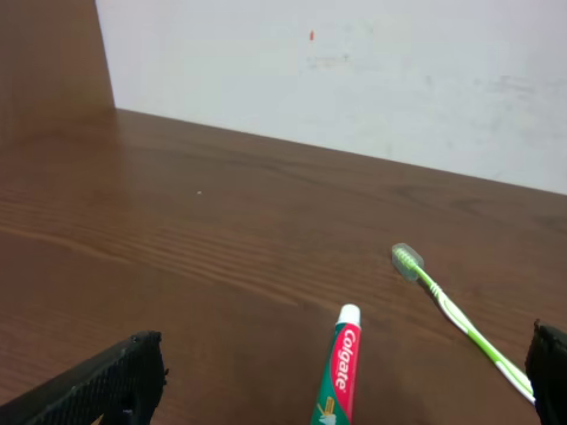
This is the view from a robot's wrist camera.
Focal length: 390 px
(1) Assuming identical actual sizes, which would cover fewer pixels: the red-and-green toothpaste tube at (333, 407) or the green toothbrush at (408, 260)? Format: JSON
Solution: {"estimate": "the green toothbrush"}
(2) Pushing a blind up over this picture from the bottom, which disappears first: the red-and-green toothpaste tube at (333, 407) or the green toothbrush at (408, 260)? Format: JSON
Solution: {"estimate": "the red-and-green toothpaste tube"}
